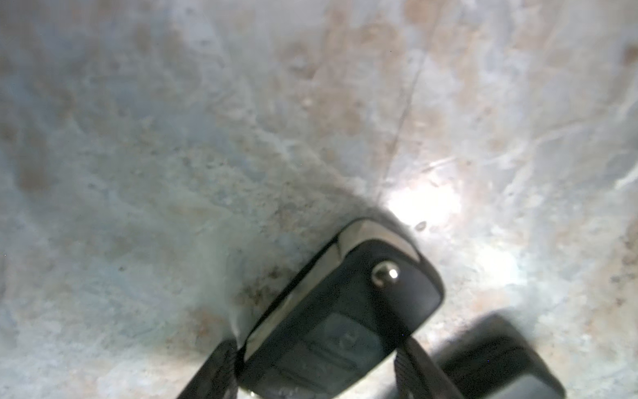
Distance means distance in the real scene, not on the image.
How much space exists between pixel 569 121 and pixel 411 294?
0.056 m

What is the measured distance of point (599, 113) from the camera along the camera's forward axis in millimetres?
68

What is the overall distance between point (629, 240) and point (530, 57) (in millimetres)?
69

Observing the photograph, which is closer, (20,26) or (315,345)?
(20,26)

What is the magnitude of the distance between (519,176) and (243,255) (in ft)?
0.255

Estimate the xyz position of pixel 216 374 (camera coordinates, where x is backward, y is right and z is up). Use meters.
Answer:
(-0.077, -0.028, -0.045)

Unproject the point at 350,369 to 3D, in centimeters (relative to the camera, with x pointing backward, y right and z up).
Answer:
(-8.2, 0.9, -4.7)

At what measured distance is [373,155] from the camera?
68mm

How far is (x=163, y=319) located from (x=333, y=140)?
0.075 metres

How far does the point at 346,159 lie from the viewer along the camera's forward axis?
0.225 feet

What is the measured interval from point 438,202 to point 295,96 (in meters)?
0.046

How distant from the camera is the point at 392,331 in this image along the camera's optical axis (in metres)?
0.076

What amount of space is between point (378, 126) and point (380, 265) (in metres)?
0.031

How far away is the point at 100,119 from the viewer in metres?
0.060

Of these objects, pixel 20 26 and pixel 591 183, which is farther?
pixel 591 183

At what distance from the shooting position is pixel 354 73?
0.060 meters

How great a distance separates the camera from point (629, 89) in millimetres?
66

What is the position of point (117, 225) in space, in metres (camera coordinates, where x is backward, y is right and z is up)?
(-0.072, -0.053, -0.006)

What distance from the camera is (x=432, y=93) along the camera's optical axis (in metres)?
0.063

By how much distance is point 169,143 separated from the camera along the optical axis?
0.209 feet
